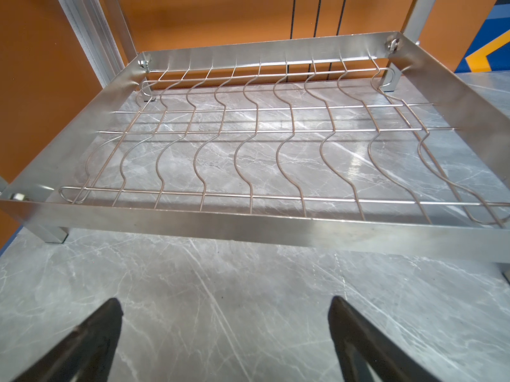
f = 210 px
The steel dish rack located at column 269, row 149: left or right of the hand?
Right
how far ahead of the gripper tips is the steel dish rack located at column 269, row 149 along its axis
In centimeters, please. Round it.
Around 19 centimeters
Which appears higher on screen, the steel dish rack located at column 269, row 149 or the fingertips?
The steel dish rack located at column 269, row 149
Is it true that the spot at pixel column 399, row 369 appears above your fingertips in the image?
No
